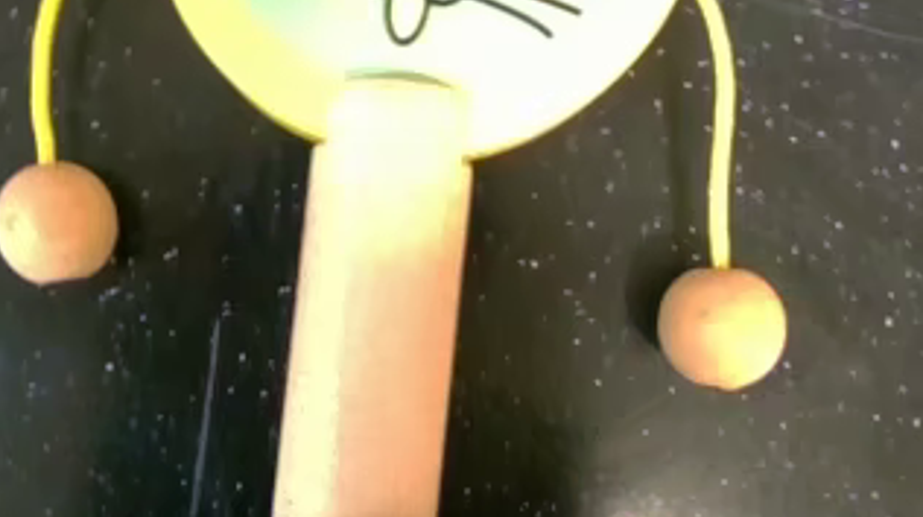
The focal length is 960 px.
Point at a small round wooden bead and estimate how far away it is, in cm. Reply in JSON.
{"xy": [56, 211], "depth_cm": 8.9}
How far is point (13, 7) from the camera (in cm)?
9.7
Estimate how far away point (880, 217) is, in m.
0.10
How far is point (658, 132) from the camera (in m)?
0.10
